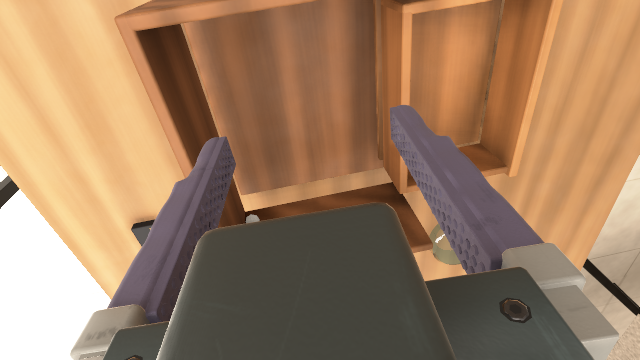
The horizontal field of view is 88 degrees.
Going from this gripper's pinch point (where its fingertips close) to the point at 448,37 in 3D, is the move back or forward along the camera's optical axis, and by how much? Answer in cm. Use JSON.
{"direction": "forward", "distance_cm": 14.6}

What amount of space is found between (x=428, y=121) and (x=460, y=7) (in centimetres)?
11.2

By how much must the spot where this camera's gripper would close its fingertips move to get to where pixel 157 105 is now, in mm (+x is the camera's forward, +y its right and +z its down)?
(21, -88, -21)

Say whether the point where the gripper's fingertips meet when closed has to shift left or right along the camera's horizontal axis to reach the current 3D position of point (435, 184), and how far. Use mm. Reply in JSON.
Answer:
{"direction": "right", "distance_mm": 43}

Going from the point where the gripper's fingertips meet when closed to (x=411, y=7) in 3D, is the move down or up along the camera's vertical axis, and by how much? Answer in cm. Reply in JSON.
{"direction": "up", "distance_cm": 9.9}

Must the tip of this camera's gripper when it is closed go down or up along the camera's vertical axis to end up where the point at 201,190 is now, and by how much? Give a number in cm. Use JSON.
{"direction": "down", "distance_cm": 2.6}

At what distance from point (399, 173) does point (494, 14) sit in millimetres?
172

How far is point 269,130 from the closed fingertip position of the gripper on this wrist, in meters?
0.201

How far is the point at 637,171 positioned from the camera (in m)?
1.656

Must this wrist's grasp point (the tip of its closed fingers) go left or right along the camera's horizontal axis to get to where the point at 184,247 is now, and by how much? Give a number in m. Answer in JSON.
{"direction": "left", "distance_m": 0.036}

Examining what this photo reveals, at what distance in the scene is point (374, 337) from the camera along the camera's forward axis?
3.3 centimetres

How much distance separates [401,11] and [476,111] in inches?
7.05

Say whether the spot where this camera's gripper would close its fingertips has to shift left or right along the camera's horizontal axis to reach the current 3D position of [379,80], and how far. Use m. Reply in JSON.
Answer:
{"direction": "right", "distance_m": 0.064}

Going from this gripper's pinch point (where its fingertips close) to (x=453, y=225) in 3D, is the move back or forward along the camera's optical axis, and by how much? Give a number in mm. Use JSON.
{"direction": "back", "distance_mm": 70}

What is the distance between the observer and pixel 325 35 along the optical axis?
31.4cm

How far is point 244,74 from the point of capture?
32.2cm

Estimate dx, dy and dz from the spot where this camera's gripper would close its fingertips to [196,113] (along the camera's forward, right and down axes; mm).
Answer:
(81, -88, -28)

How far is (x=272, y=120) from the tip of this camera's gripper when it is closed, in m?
0.197

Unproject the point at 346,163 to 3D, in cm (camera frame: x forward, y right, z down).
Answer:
(40.0, 3.2, -2.0)

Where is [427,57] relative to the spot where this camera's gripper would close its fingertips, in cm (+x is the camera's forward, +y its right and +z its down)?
(15.4, 10.9, -9.7)
